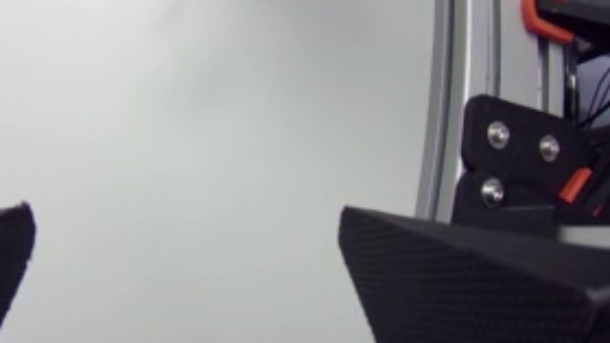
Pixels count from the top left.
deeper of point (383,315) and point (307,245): point (307,245)
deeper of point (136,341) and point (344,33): point (344,33)
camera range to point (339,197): 10.7 in
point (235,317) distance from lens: 10.0 in
